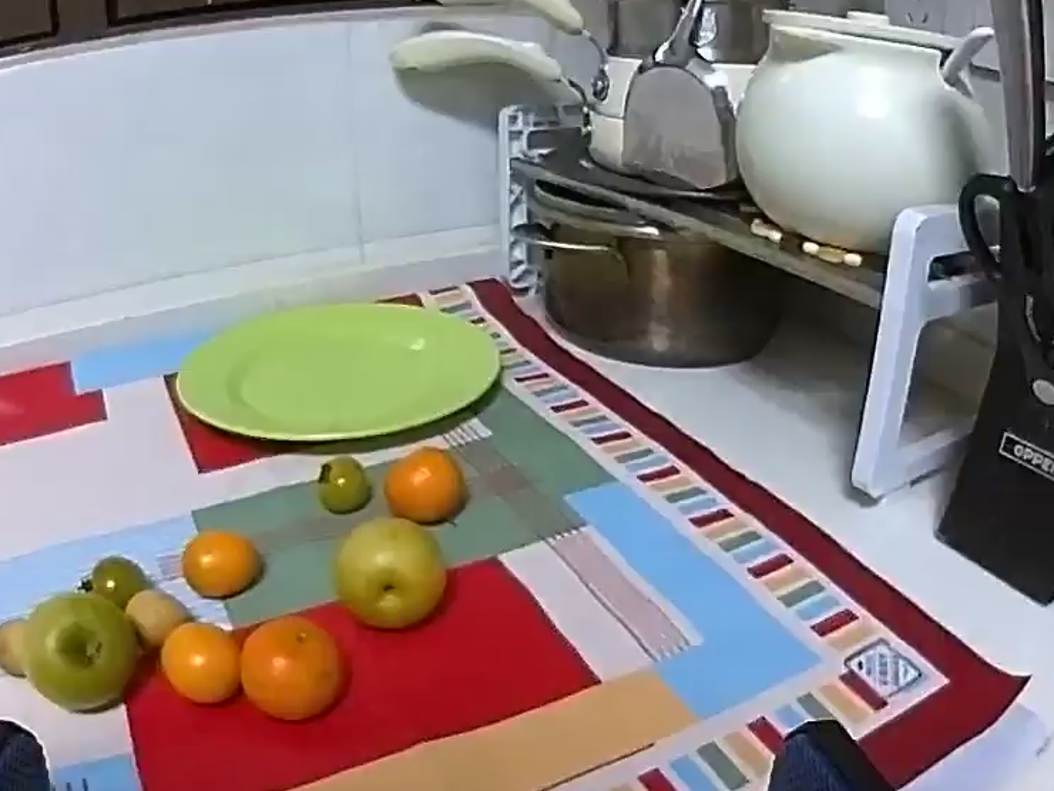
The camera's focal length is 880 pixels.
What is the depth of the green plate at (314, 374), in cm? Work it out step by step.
Actual span ≈ 22.3 cm
Opposite edges: (176, 382), (499, 363)
Apparent span = √((499 - 176)² + (382 - 363)²) = 324 px
Depth = focal length × actual span / apparent span = 880 × 22.3 / 324 = 60.6 cm
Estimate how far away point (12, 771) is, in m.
0.09
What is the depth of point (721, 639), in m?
0.37
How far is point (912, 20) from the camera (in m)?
0.51
